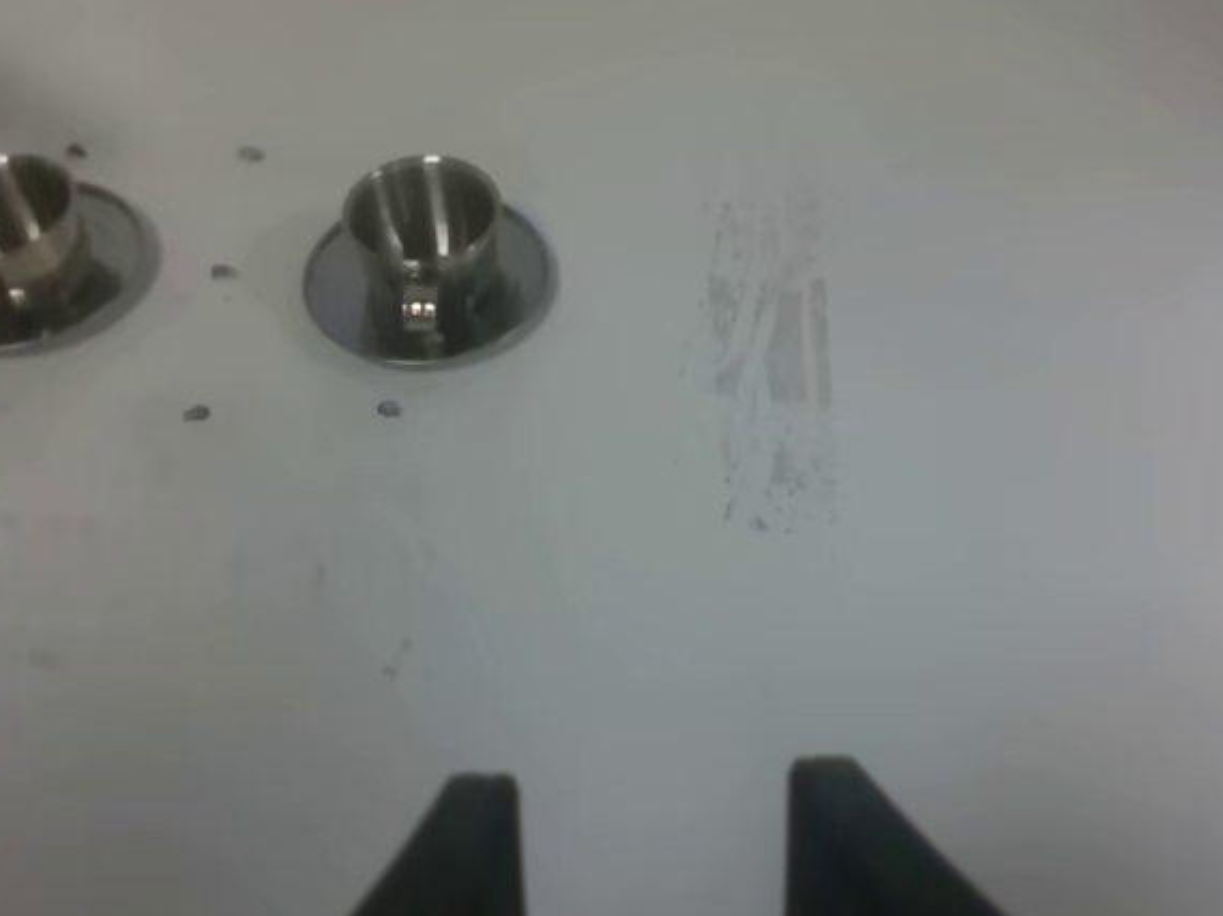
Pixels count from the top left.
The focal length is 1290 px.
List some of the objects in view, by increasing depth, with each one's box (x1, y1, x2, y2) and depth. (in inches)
metal saucer: [303, 206, 558, 369]; 19.5 in
metal cup: [343, 157, 502, 358]; 19.5 in

